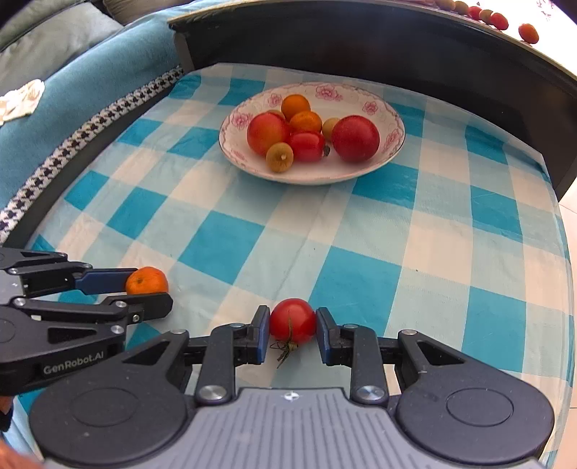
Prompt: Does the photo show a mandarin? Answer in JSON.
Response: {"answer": true}

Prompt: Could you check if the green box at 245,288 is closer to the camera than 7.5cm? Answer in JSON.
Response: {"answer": null}

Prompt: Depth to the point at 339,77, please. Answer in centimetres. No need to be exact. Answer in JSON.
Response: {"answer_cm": 30}

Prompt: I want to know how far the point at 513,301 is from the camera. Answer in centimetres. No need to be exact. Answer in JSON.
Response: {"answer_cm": 15}

